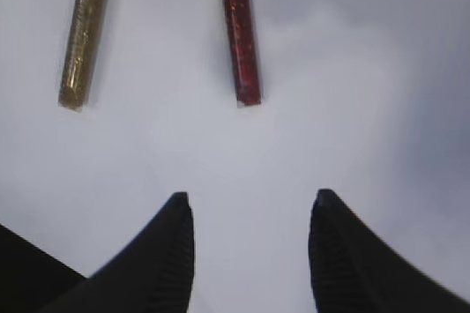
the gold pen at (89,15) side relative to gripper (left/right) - Left
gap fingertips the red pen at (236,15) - 133mm
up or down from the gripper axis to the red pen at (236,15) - Up
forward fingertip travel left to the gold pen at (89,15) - 141mm
